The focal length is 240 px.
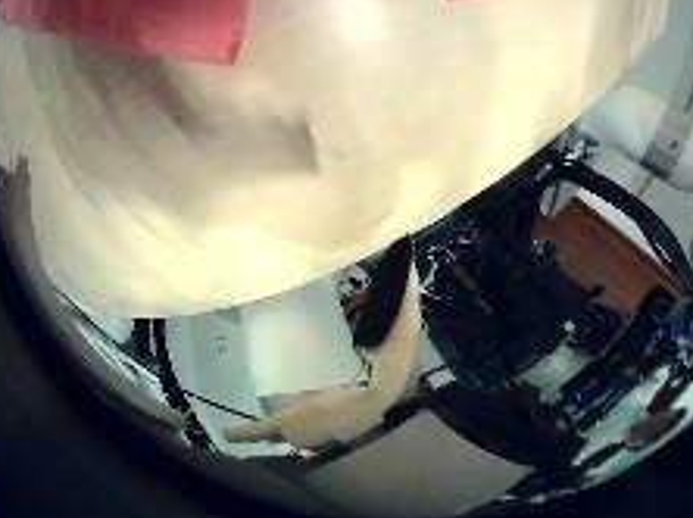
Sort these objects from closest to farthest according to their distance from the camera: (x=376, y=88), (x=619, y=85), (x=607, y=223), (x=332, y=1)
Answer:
(x=332, y=1), (x=376, y=88), (x=619, y=85), (x=607, y=223)

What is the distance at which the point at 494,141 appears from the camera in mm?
119

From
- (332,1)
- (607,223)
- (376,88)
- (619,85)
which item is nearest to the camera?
(332,1)

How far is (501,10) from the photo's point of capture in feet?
0.148

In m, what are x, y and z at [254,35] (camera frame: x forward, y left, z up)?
(0.050, 0.034, 0.059)

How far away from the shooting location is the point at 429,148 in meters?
0.107

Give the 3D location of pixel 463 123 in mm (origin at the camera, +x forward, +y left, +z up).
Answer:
(99, -60, 64)

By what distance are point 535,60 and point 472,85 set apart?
0.171 ft

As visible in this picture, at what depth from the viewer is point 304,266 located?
17.3 cm

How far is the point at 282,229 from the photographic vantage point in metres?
0.133

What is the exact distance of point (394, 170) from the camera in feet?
0.376

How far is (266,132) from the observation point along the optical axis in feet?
0.268

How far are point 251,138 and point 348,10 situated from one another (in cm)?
5.9

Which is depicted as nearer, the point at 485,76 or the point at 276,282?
the point at 485,76

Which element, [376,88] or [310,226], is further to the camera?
[310,226]

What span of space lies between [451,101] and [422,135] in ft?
0.073

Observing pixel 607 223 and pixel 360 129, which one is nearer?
pixel 360 129

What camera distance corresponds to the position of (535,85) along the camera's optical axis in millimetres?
87

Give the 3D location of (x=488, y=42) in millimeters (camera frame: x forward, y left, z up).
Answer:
(59, -62, 86)

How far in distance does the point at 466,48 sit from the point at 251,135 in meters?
0.098

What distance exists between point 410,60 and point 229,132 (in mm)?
76

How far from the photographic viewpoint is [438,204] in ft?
0.510

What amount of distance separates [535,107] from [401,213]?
0.386 feet
